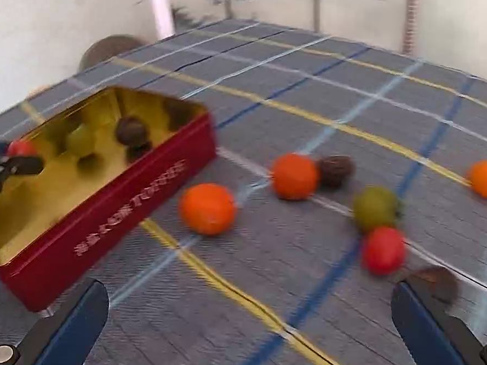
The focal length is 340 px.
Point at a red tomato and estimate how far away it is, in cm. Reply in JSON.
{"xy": [383, 251], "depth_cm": 19.7}
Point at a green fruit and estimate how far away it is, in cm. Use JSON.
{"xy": [374, 207], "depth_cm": 22.1}
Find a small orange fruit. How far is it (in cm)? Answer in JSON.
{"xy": [295, 173], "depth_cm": 25.9}
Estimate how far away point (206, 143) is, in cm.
30.9
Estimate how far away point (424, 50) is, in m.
0.793
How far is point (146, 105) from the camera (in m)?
0.365
